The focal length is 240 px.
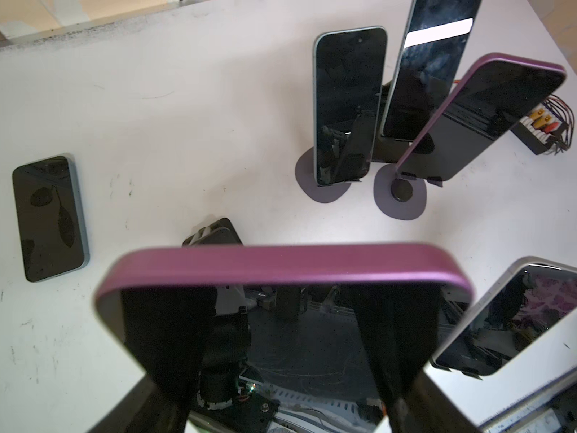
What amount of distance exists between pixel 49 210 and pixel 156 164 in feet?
0.465

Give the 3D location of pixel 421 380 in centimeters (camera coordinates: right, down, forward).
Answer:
(3.9, 4.6, 7.2)

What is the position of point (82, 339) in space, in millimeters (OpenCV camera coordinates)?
(-249, 139, 293)

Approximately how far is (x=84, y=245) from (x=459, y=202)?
532mm

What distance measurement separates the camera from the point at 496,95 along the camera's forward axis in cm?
20.4

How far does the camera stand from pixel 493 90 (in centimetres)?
20.0

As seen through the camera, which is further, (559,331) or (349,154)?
(559,331)

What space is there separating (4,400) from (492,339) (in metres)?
0.531

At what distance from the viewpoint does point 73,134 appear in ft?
1.131

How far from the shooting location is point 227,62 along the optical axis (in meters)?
0.390

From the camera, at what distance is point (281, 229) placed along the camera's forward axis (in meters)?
0.340

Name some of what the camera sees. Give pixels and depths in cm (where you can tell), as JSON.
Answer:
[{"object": "flat phone", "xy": [50, 217], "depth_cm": 31.3}, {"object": "taller dark phone", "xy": [427, 68], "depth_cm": 27.6}, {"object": "purple-edged phone", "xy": [281, 262]}]

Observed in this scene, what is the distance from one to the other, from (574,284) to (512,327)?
6.0 centimetres

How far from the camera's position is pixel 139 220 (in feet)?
1.072

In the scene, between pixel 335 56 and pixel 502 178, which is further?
pixel 502 178

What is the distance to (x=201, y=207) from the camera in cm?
33.7

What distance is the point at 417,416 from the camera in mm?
68

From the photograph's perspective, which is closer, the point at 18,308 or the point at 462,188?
the point at 18,308
